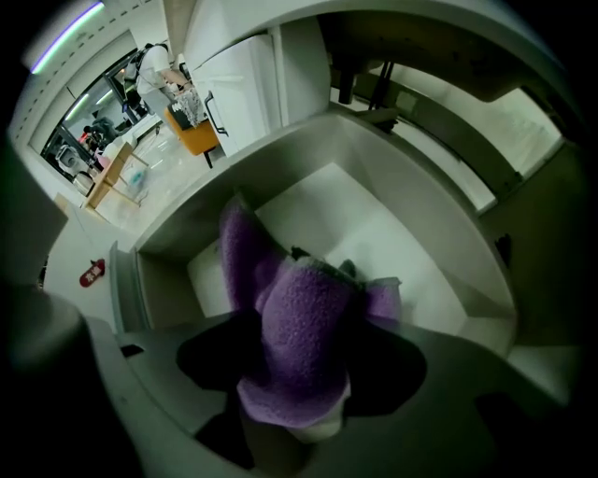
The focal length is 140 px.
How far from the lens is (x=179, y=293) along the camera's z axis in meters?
0.097

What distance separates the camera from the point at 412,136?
1.197 feet

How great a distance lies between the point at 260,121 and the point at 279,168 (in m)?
0.053

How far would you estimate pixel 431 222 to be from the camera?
8.6 cm

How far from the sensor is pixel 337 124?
103 millimetres

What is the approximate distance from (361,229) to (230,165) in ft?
0.381

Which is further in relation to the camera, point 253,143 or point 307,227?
point 307,227

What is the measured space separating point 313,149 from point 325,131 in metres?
0.021

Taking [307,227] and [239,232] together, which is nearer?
[239,232]

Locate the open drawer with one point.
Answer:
(439,219)

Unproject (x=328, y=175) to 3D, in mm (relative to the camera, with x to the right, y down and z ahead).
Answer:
(29, -69, 141)

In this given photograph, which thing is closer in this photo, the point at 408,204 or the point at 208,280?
the point at 408,204

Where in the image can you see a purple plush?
(299, 336)

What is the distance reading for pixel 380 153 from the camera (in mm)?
90

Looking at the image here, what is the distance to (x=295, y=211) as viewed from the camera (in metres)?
0.131

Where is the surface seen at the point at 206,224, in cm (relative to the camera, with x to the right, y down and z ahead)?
(-8.2, -1.4, 10.8)

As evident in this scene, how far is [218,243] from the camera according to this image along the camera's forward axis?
0.129 m

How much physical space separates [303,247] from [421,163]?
0.109 m

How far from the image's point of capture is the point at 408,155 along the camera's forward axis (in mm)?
73
